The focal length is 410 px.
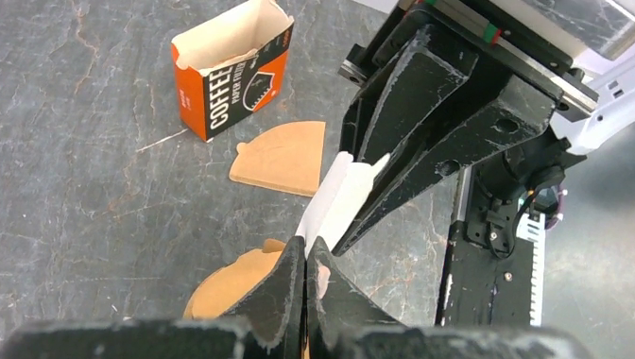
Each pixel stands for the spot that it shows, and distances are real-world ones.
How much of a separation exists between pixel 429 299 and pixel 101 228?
15.44 inches

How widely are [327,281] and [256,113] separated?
0.486 metres

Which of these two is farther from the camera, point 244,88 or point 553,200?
point 553,200

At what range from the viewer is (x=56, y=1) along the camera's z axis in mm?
579

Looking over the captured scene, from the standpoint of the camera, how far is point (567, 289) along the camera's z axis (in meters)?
0.537

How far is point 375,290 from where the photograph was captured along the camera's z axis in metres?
0.485

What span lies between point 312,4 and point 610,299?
618mm

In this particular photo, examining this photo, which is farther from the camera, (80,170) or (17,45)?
(17,45)

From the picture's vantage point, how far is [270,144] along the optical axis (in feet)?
1.785

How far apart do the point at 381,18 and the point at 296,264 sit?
668 millimetres

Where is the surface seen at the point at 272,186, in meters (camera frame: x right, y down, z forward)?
(-0.057, 0.009, 0.518)

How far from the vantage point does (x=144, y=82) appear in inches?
21.61

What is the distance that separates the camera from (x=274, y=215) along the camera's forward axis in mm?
502

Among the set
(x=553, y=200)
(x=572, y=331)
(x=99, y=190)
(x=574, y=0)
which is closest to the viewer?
(x=574, y=0)

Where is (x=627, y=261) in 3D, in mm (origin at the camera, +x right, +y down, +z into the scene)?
(440, 116, 576)

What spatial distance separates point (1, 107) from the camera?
49.2 cm

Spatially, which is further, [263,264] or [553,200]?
[553,200]

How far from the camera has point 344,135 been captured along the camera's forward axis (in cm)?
22.2

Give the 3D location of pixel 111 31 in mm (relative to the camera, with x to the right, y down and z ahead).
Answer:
(-291, -208, 575)

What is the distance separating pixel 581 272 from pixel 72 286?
63.2 cm

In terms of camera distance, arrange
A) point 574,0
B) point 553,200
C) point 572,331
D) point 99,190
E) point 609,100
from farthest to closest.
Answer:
point 553,200 > point 572,331 > point 99,190 > point 609,100 > point 574,0

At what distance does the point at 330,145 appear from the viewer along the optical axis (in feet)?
1.854

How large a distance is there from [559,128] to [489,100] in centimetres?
36.1
